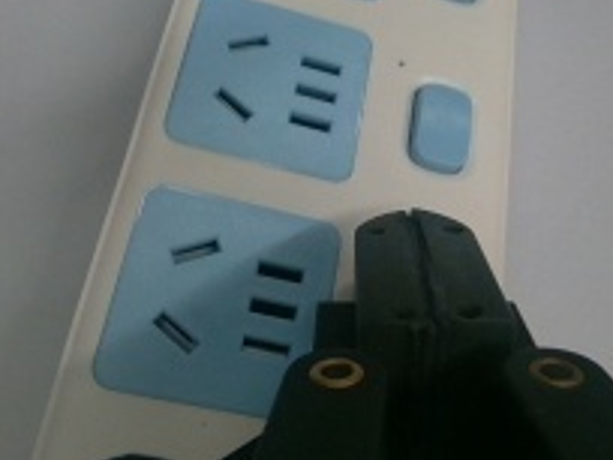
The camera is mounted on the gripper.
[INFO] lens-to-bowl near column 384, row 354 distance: no bowl in view
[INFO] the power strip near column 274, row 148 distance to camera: 11.8 cm
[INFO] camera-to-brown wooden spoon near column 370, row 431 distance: not in this picture
